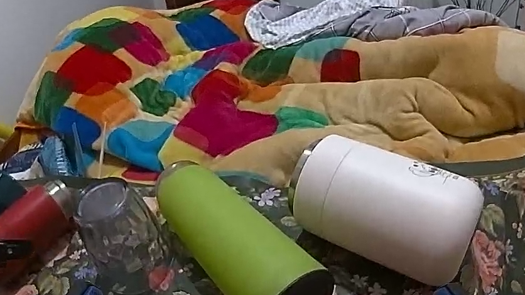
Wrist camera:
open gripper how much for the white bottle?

Roughly 7.9 cm

